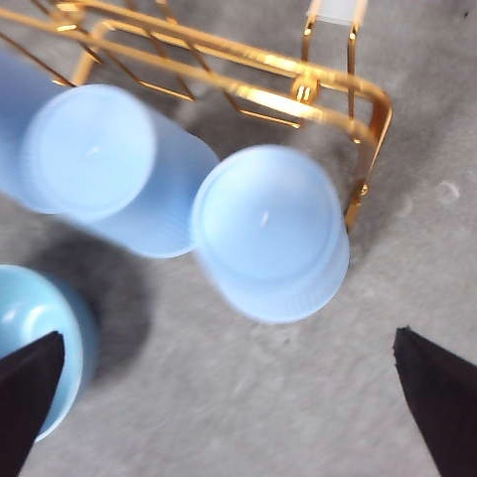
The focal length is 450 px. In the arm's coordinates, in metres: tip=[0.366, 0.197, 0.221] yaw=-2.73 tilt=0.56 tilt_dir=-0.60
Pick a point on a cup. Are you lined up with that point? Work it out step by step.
Cup: pixel (270, 233)
Going straight down, the gripper lands at: (272, 326)
Error right in the picture ≈ 0.001 m
Error up in the picture ≈ 0.035 m
Picture right, in the arm's axes = (cos(yaw), sin(yaw)) = (cos(-2.73), sin(-2.73)) = (-0.916, -0.400)
Picture up, in the arm's axes = (-sin(yaw), cos(yaw)) = (0.400, -0.916)
Move = error right * picture right + error up * picture up = 0.001 * (-0.916, -0.400) + 0.035 * (0.400, -0.916) = (0.013, -0.032) m
Goal = tip + move = (0.366, 0.197) + (0.013, -0.032) = (0.379, 0.165) m
Distance to move = sqrt(0.013^2 + (-0.032)^2) = 0.035 m
Lined up (within 0.02 m)? 0.035 >= 0.02, so no
